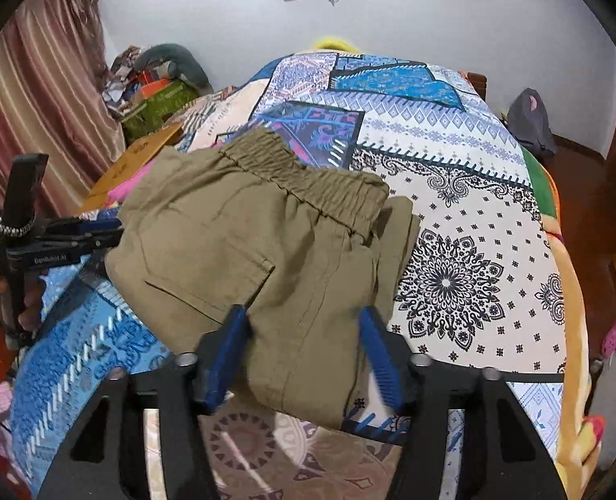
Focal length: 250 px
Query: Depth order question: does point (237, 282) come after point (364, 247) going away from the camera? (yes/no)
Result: No
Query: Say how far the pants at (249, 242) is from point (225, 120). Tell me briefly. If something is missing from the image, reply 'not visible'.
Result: 50.0 cm or so.
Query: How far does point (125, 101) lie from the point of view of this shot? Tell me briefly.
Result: Depth: 120.0 cm.
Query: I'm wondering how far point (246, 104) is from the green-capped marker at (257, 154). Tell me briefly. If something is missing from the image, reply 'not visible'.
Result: not visible
